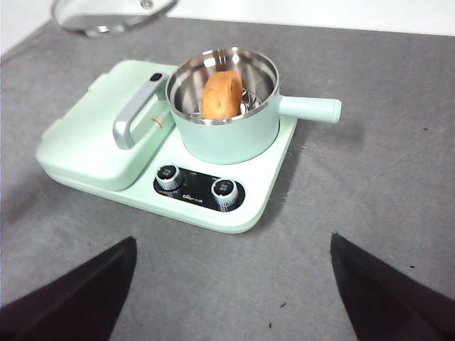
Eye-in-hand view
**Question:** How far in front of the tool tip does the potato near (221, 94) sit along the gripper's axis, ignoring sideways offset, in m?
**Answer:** 0.326 m along the approach axis.

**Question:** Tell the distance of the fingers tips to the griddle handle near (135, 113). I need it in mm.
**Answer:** Distance is 367 mm.

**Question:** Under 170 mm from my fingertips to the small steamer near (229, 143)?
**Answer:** No.

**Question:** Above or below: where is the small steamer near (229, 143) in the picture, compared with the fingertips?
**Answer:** The small steamer near (229, 143) appears above the fingertips in the picture.

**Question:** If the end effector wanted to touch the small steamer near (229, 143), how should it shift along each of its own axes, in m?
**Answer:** Move the gripper 0.006 m left, 0.047 m down and 0.298 m forward.

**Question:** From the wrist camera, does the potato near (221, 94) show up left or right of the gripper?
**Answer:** I'm going with left.

